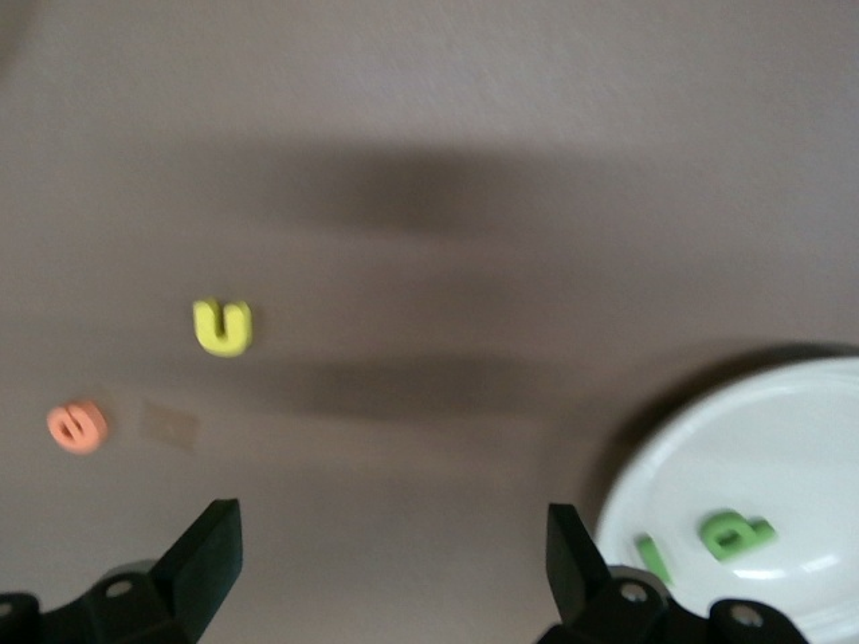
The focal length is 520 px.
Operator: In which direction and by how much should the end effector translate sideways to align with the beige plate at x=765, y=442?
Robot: 17.3 centimeters right
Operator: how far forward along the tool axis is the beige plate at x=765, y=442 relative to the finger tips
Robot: 8.4 centimeters
